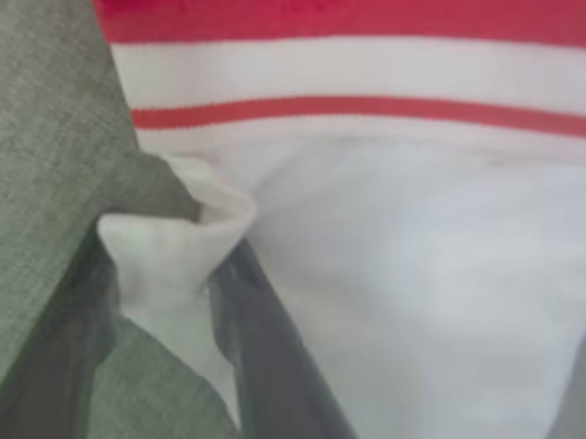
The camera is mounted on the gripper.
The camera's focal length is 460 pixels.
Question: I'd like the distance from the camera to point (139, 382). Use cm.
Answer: About 9.4cm.

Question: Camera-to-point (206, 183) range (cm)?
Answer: About 8.3cm.

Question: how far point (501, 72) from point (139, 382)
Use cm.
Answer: About 9.4cm.

